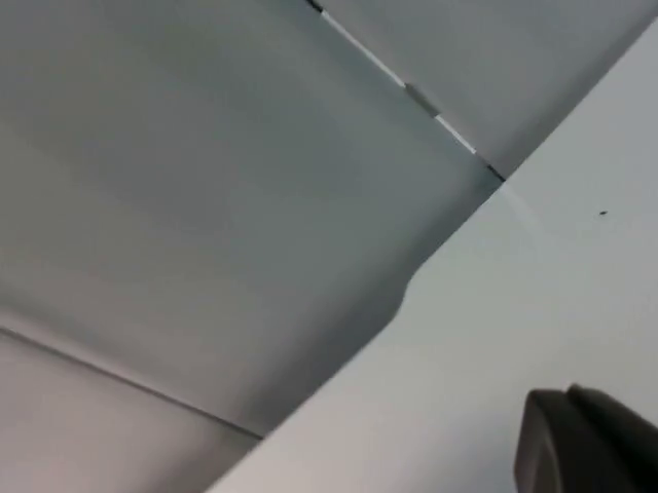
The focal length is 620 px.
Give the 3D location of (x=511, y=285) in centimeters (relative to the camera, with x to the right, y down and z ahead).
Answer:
(15.9, 1.8, 54.5)

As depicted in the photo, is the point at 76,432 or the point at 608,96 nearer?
the point at 608,96

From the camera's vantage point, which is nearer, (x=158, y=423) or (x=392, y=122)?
(x=392, y=122)

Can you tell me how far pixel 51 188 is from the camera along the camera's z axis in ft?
1.726

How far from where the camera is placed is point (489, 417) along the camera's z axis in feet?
1.611

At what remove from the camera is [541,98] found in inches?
23.41

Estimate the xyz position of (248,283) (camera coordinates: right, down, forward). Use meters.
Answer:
(-0.080, 0.020, 0.629)

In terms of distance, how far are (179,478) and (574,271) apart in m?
0.519

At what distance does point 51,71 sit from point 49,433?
1.280ft

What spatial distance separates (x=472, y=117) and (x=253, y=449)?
0.415 meters

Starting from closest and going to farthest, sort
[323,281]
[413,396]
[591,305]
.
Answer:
1. [591,305]
2. [413,396]
3. [323,281]

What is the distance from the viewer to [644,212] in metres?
0.485

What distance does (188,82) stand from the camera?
1.658ft

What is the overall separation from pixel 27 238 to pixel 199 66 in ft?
0.698

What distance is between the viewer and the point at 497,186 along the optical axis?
641 millimetres

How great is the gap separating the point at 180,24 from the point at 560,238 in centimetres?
35.2

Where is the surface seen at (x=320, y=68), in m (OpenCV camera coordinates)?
(-0.006, -0.164, 0.525)

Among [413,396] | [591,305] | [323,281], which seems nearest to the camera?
[591,305]

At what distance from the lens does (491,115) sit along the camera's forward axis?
592mm

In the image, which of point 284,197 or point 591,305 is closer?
point 591,305

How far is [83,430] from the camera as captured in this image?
0.681 m

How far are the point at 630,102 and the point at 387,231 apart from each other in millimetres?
245

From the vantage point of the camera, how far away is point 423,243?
657mm
